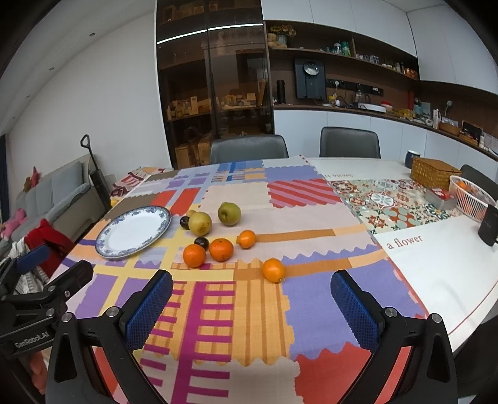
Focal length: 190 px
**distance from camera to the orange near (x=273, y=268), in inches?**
I'd say 10.5 in.

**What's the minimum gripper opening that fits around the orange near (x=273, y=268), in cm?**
Maybe 3.4 cm.

